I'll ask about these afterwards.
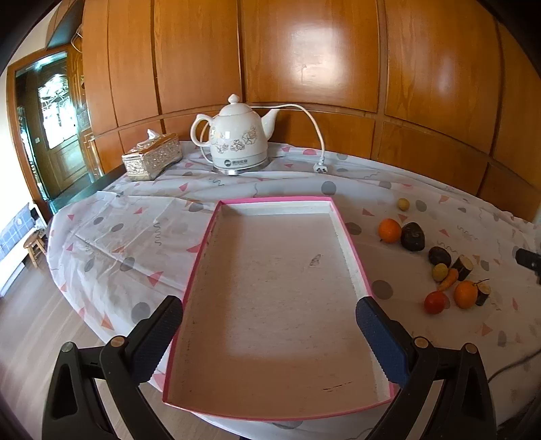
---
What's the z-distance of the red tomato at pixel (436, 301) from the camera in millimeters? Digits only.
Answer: 180
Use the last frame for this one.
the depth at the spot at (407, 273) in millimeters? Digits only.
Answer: 242
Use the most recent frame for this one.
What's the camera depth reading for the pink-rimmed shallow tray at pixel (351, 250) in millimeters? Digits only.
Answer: 236
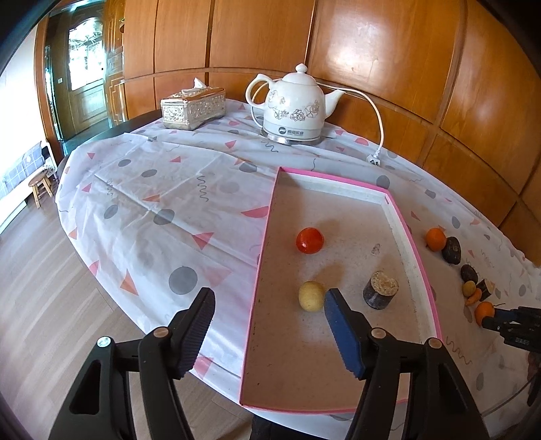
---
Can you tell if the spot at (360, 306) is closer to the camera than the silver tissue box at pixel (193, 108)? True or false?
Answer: True
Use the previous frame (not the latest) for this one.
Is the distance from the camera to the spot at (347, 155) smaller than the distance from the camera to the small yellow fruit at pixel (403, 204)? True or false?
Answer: False
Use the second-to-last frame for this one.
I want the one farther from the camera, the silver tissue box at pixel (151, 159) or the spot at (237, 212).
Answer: silver tissue box at pixel (151, 159)
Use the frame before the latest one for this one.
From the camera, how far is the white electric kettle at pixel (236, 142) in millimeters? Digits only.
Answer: 442
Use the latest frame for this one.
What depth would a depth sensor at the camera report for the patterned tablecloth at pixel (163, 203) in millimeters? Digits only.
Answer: 267
